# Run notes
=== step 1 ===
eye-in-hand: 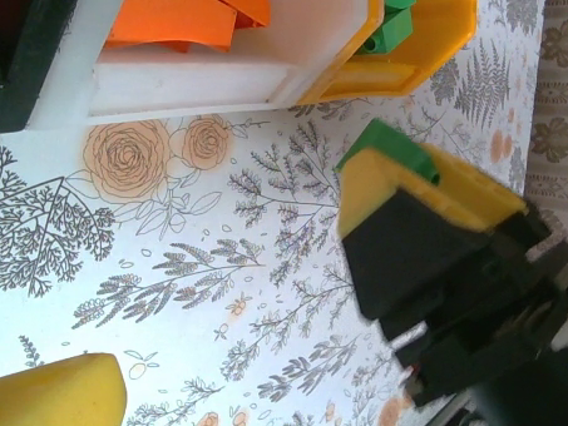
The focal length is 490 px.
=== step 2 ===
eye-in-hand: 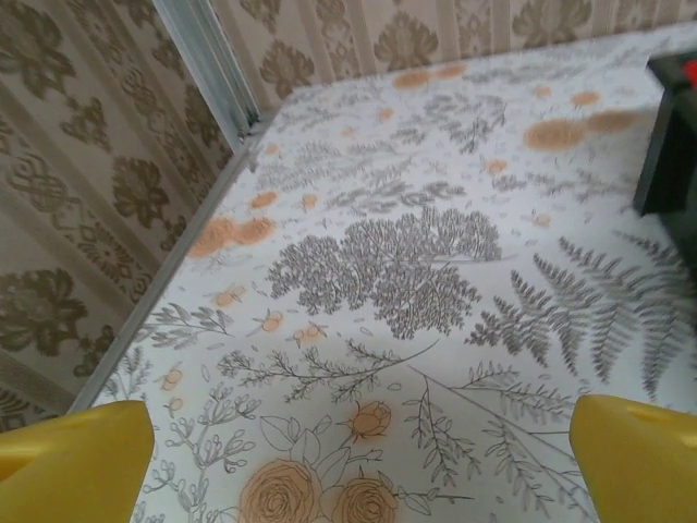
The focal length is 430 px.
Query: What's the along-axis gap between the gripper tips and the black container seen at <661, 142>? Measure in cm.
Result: Approx. 14.8cm.
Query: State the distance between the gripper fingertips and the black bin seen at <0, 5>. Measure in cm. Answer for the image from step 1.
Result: 12.9cm.
